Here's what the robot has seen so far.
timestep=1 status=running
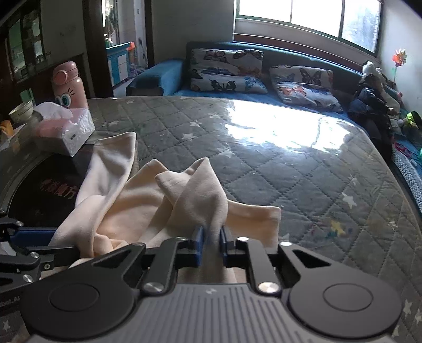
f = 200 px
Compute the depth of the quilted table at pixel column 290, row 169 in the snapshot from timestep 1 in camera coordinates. 26.9 cm
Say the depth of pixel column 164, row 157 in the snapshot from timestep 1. 28.4 cm
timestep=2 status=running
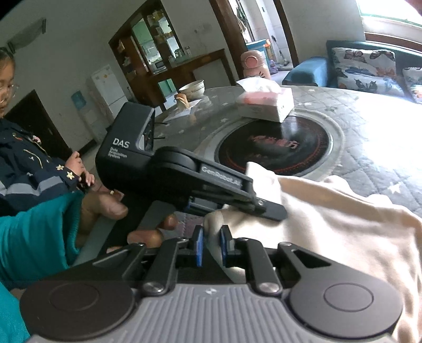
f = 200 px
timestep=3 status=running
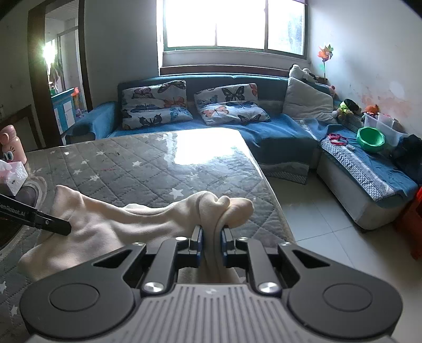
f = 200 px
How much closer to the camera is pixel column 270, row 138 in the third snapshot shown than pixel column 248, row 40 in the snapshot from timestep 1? 24.8 cm
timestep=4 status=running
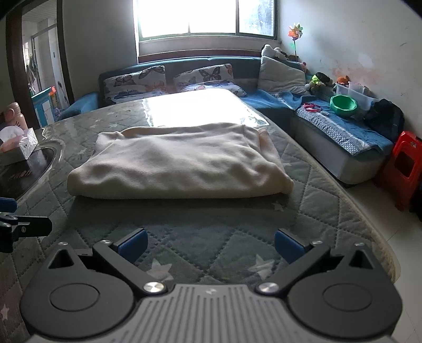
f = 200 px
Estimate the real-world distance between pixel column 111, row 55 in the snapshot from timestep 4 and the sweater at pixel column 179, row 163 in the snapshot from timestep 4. 204.2 cm
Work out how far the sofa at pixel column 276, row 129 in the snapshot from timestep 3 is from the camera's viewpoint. 144.8 cm
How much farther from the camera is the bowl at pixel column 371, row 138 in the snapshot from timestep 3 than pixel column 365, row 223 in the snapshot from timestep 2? 101.1 cm
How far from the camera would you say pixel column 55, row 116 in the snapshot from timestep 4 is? 259.4 cm
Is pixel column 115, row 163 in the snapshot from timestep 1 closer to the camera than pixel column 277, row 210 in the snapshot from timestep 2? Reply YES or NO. NO
